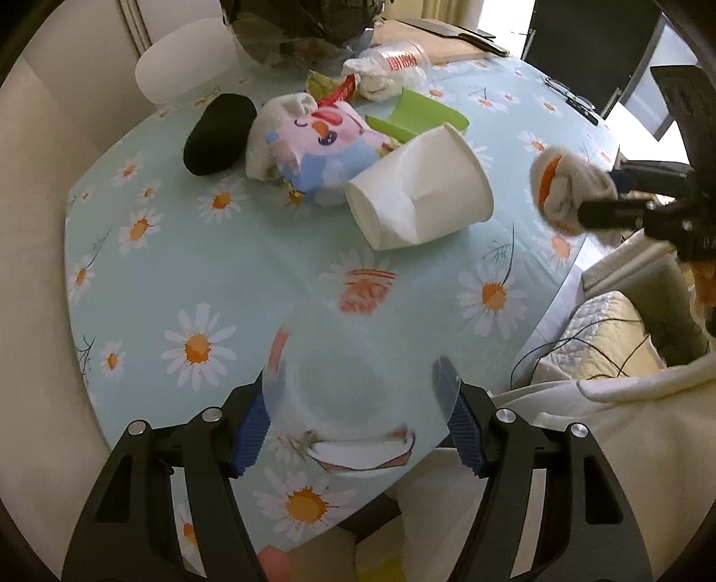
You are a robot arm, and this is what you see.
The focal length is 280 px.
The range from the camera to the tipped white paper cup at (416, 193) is 17 cm.
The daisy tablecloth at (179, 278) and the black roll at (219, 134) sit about 13 cm from each other.
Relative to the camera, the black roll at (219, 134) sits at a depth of 19 cm.
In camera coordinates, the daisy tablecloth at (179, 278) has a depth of 20 cm.
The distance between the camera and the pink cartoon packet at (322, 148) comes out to 18 cm.
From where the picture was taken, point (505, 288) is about 20 cm away.
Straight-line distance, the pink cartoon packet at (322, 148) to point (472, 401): 18 cm.
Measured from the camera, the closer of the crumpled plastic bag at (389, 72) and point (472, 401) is point (472, 401).
